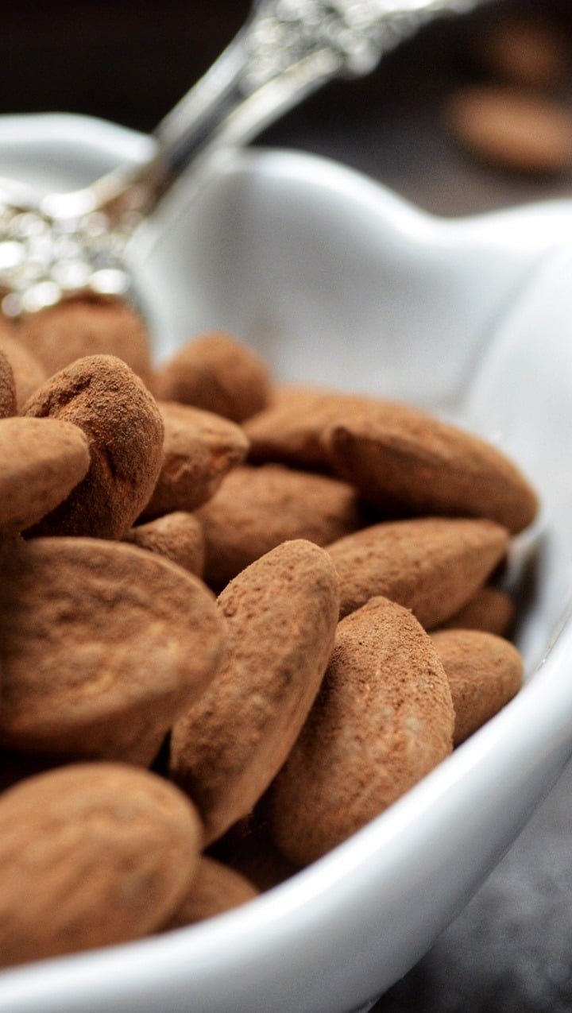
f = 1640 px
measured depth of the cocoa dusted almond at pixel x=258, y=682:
11.9 centimetres
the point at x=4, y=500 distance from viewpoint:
11.6 centimetres
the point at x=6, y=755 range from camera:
11.5 centimetres
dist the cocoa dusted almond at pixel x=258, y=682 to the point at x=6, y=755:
1.9 centimetres
